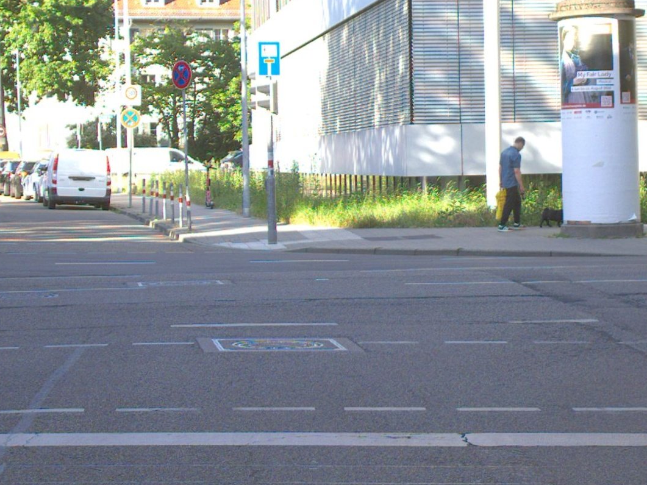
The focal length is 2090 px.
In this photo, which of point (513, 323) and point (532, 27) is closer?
point (513, 323)

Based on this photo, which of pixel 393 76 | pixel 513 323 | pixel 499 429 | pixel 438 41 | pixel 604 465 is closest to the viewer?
pixel 604 465

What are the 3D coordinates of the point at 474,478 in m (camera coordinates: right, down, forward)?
(0.75, 1.15, 10.31)

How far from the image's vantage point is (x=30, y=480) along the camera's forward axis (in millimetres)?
10158

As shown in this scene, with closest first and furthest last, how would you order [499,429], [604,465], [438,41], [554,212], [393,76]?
[604,465] < [499,429] < [554,212] < [438,41] < [393,76]

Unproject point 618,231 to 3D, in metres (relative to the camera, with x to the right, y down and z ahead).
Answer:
(5.09, -0.20, 36.02)

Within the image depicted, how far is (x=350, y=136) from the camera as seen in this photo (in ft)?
202

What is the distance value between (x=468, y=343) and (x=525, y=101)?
30.7 meters

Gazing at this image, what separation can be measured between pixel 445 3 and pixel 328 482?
37423mm

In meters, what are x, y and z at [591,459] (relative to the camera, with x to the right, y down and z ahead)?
(1.40, 1.13, 10.95)

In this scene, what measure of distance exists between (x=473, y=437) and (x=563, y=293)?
10.9 m

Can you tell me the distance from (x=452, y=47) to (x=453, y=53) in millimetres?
147

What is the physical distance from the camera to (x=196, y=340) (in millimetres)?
17178

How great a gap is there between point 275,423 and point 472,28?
35.5 meters

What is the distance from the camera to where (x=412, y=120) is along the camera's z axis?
163 ft

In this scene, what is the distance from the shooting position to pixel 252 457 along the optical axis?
35.3 ft

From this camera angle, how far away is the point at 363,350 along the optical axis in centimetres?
1630

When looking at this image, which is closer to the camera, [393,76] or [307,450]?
[307,450]

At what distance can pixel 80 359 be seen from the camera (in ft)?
52.0

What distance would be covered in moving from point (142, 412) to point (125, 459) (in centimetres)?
198

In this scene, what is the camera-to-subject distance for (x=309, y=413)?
12.7 meters

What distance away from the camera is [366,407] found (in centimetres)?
1304

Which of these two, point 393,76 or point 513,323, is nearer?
point 513,323
